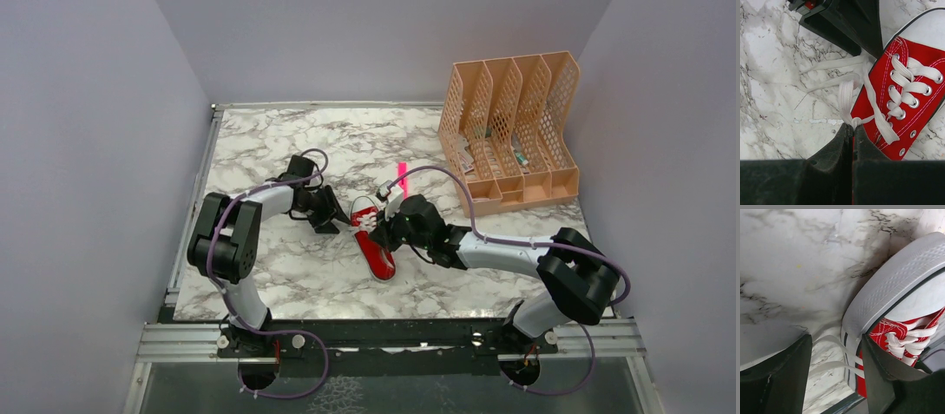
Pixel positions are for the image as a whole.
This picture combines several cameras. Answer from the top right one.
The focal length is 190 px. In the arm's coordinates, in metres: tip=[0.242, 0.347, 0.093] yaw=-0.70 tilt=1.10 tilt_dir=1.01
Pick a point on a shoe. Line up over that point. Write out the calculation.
Shoe: pixel (911, 92)
Spot straight below the gripper: (874, 132)
Gap right in the picture ≈ 0.045 m
Gap up in the picture ≈ 0.032 m
Picture right, in the arm's axes = (cos(yaw), sin(yaw)) = (cos(-0.70), sin(-0.70)) = (0.765, -0.644)
Picture up, in the arm's axes = (-sin(yaw), cos(yaw)) = (0.644, 0.765)
Move = gap right * picture right + gap up * picture up = 0.045 * (0.765, -0.644) + 0.032 * (0.644, 0.765) = (0.055, -0.004) m
Target = tip + move = (0.242, 0.347) + (0.055, -0.004) = (0.297, 0.343) m
Length of the move = sqrt(0.055^2 + (-0.004)^2) = 0.055 m
Already lined up (within 0.02 m)? 0.055 >= 0.02, so no
